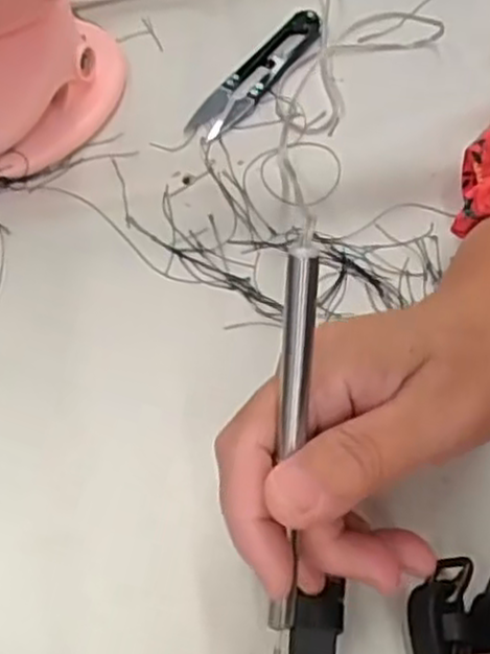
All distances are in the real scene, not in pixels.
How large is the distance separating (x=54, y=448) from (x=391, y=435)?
15.2 centimetres

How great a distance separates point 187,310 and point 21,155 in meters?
0.113

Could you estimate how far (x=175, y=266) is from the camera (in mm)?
359

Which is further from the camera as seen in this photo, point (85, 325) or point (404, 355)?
point (85, 325)

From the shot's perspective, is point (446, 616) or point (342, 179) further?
point (342, 179)

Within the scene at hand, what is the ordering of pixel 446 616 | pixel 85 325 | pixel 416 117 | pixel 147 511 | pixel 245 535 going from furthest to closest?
1. pixel 416 117
2. pixel 85 325
3. pixel 147 511
4. pixel 446 616
5. pixel 245 535

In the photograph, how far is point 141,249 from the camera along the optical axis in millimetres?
358

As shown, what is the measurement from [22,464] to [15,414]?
23 millimetres

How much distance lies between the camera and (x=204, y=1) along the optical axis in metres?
0.440

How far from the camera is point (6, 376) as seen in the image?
338 millimetres

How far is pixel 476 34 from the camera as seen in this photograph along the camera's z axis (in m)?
0.422

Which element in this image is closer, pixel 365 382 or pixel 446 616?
pixel 365 382

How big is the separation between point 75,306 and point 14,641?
0.137m

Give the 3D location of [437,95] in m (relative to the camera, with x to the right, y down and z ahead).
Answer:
(0.099, -0.119, 0.396)

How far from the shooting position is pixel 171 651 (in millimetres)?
288

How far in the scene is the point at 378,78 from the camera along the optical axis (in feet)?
1.333

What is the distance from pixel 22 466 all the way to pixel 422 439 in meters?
0.166

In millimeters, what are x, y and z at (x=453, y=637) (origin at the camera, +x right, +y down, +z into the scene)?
(70, 103, 263)

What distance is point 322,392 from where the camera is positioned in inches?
9.36

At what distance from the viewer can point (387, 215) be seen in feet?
1.193

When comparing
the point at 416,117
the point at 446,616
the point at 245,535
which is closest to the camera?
the point at 245,535

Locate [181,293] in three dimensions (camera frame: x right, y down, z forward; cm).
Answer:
(-2.8, -1.5, 35.5)

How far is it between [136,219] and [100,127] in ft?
0.208
